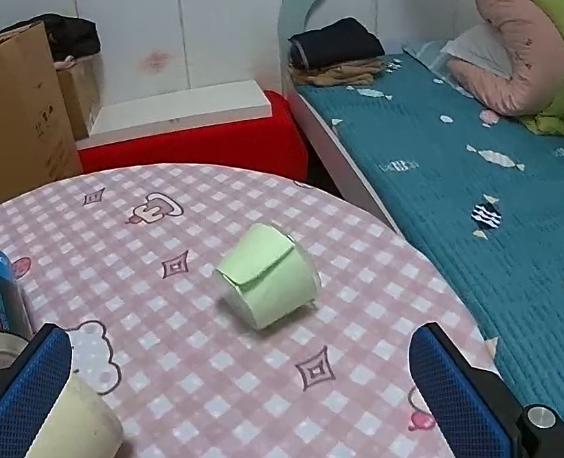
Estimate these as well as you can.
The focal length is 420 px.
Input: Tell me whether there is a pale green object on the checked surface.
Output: Yes, a pale green object is on the checked surface.
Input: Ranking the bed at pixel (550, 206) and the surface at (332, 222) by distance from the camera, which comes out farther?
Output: The bed at pixel (550, 206) is further.
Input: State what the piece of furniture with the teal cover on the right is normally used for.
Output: It is normally used for sleeping or resting on.
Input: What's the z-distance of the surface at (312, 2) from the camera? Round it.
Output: Roughly 1.48 metres from the viewpoint.
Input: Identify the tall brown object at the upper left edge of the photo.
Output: It is a cardboard box.
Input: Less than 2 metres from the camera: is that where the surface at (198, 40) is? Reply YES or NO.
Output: YES
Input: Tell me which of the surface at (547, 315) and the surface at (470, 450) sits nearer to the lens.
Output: The surface at (470, 450) is closer to the camera.
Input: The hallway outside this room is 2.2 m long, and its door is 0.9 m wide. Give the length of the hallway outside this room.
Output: 2.2 m
